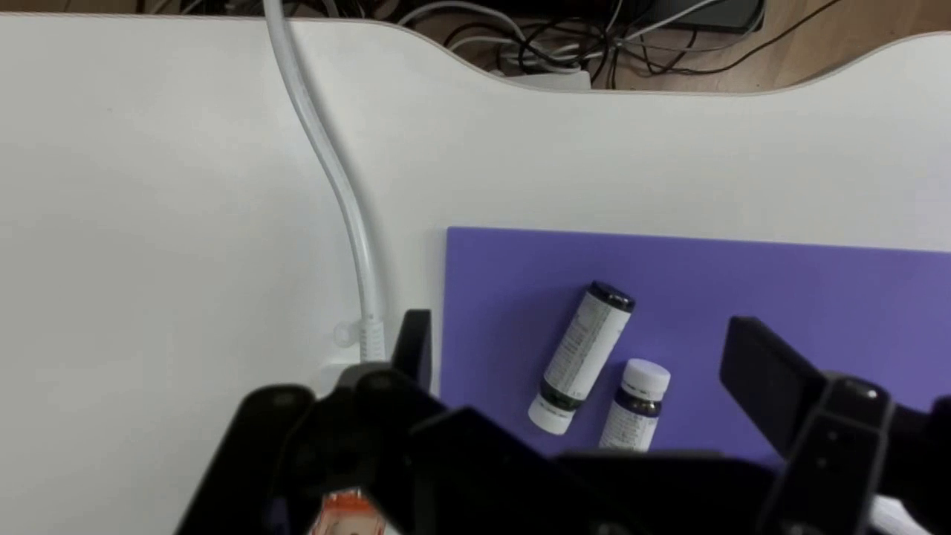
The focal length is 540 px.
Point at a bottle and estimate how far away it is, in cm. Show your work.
Position in the image: (635, 406)
Edges: (613, 400), (659, 415)
Size in the image = √((659 - 613)² + (415 - 400)²) = 48 px
True size ≈ 2.3 cm
Depth = focal length × true size / size in the image = 540 × 2.3 / 48 = 25.9 cm
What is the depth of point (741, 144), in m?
0.270
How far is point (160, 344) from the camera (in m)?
0.295
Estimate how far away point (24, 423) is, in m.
0.306
